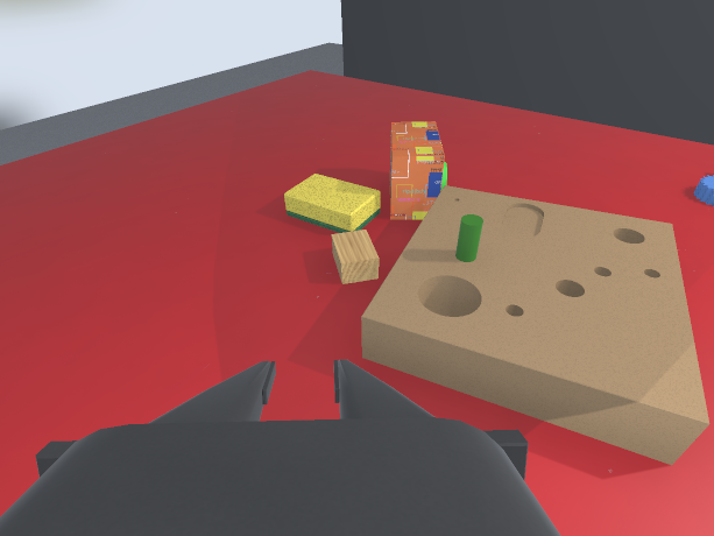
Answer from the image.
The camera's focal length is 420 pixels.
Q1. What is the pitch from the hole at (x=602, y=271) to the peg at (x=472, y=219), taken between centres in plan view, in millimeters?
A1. 101 mm

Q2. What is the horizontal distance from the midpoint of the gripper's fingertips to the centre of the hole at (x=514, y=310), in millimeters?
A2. 171 mm

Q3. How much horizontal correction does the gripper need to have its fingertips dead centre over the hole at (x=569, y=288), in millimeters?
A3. 222 mm

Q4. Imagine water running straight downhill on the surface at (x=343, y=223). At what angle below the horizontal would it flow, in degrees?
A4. 89°

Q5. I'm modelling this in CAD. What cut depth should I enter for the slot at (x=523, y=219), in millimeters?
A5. 4 mm

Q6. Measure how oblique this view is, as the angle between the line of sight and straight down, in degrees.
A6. 52°

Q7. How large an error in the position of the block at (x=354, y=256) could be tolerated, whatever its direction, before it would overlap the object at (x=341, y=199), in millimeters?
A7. 25 mm

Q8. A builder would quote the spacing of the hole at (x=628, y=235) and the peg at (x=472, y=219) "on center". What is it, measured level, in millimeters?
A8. 143 mm

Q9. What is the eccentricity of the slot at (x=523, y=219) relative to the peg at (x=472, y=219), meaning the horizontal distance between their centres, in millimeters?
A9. 83 mm

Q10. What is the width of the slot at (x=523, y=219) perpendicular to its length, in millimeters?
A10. 32 mm

